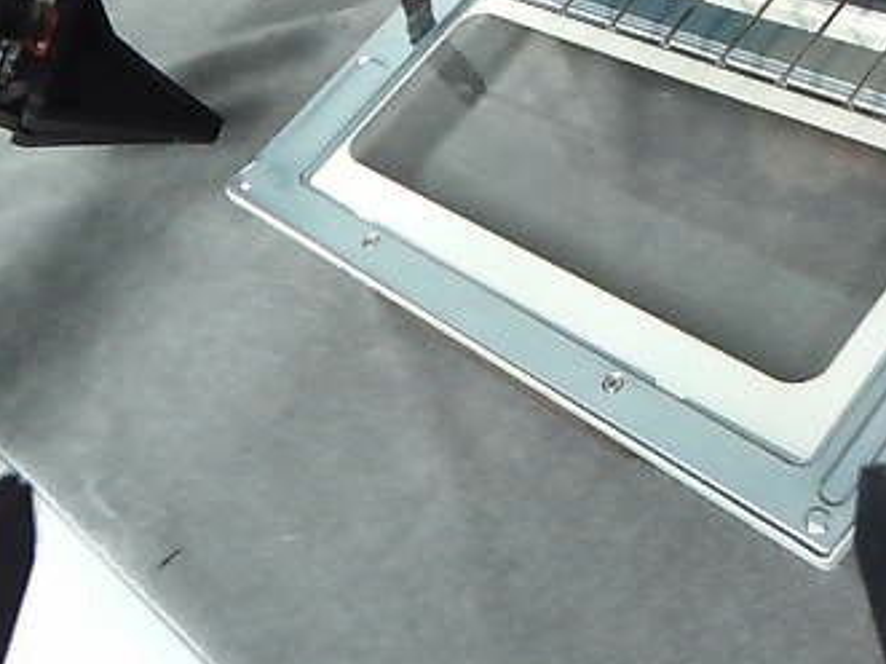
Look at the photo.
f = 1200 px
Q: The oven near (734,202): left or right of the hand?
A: right
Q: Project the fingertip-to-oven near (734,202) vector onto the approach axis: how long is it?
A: 31.9 cm
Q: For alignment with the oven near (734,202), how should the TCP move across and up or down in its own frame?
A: 10.9 cm to the right and 8.6 cm down
